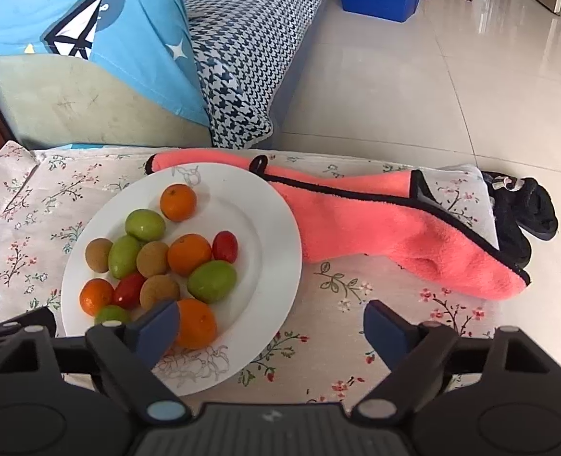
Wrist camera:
fluffy coral towel (x, y)	(396, 230)
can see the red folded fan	N
